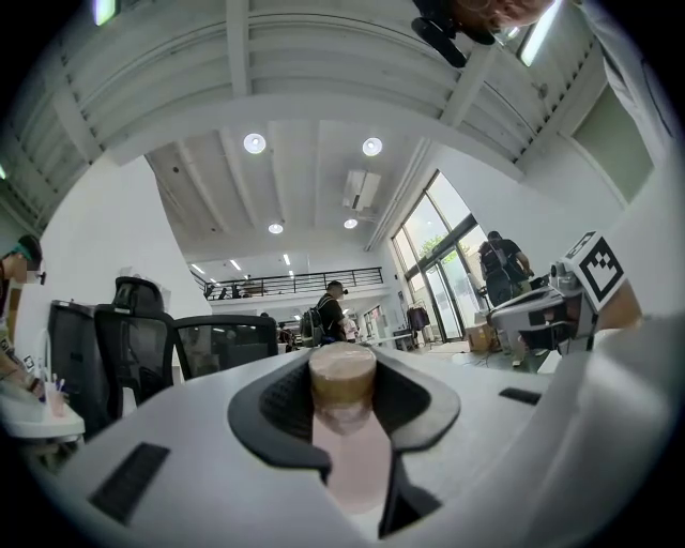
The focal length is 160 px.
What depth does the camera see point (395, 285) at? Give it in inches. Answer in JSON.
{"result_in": 243.6}
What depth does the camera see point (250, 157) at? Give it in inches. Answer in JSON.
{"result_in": 149.7}
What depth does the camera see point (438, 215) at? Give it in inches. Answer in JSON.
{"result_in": 164.2}
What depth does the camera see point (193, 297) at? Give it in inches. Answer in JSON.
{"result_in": 108.2}
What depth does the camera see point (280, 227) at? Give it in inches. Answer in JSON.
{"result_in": 209.4}
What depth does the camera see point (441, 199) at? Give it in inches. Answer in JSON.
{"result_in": 155.2}
